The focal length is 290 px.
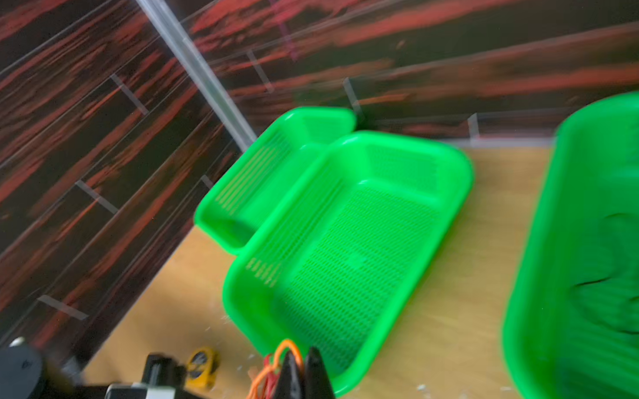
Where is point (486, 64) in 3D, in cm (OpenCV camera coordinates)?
(25.8, -19.7, 47.7)

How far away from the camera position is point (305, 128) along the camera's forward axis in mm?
769

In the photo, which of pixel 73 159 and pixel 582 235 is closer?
pixel 582 235

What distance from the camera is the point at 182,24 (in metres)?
0.746

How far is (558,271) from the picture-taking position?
1.102 ft

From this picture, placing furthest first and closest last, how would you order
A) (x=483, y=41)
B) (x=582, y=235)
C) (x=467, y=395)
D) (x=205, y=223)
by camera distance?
(x=205, y=223), (x=483, y=41), (x=582, y=235), (x=467, y=395)

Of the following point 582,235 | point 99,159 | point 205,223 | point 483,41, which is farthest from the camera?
point 99,159

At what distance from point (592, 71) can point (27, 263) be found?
1070 mm

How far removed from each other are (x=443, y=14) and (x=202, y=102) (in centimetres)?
70.0

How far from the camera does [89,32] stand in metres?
0.638

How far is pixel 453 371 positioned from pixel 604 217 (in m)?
0.261

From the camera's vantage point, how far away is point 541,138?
20.37 inches

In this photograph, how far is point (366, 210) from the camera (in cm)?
56.0

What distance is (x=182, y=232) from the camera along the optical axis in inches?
34.51

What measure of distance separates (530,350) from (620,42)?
0.369 metres

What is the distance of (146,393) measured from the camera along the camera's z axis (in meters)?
0.210

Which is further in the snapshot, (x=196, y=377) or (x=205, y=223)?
(x=205, y=223)

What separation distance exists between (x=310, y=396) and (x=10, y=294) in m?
0.849

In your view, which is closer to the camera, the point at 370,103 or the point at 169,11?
the point at 370,103

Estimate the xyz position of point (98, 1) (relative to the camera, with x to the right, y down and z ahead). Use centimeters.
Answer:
(-52.4, -43.7, 64.7)

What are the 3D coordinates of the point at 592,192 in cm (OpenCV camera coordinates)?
(35.0, -0.8, 40.5)

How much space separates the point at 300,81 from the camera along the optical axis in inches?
27.25

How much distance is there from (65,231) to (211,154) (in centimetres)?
43.2
